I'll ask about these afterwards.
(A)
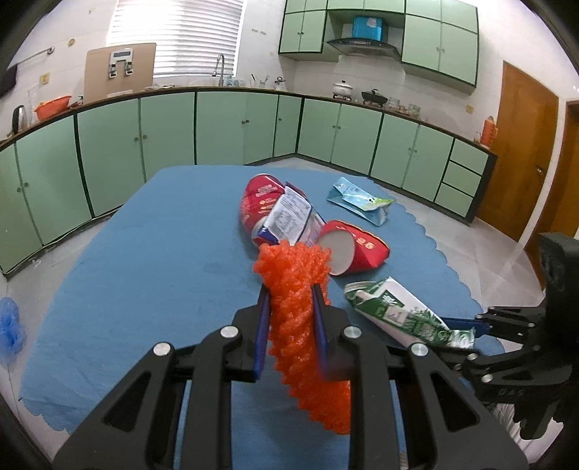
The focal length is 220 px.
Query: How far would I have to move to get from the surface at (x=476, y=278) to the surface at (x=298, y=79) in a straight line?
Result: Around 10.4 ft.
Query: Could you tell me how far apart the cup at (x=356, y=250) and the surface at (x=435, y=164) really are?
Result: Around 6.8 ft.
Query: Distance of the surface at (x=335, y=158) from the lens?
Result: Around 7.6 ft.
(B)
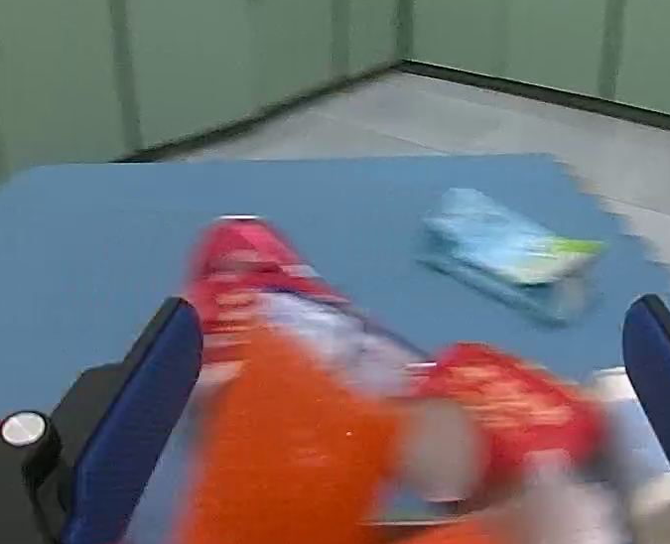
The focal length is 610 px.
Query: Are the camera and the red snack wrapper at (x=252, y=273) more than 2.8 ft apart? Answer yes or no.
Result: No.
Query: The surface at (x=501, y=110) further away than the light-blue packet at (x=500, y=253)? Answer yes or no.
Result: Yes.
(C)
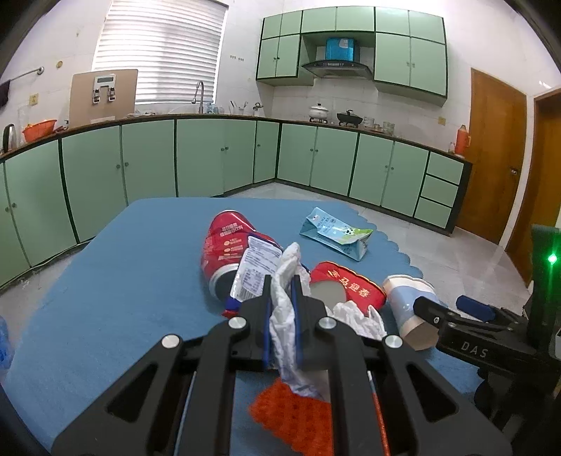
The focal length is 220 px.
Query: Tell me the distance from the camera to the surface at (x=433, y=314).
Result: Around 0.4 ft.
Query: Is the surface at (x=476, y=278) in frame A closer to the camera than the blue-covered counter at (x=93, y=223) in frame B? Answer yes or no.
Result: No.
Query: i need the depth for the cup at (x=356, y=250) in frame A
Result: Around 0.7 ft.
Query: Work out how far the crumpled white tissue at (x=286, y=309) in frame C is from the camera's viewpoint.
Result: Around 0.3 ft.
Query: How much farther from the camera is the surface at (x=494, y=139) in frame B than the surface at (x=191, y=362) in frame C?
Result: 6.1 ft.
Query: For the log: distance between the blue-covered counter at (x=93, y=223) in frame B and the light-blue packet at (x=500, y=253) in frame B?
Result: Around 1.1 ft.
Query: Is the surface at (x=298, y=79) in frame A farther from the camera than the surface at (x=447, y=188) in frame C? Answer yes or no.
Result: Yes.
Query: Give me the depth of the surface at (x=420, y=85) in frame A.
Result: Around 5.8 ft.
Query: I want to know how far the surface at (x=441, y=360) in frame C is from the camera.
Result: Around 0.5 ft.
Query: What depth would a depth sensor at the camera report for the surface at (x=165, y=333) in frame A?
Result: Around 0.5 ft.
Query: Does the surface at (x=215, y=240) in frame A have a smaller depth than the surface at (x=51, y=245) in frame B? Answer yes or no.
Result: Yes.
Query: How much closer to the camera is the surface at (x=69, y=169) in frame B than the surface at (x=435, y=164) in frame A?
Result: 3.7 ft.
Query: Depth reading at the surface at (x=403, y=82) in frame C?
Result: Around 5.0 ft.
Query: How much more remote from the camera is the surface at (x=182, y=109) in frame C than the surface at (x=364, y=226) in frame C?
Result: Around 4.3 ft.
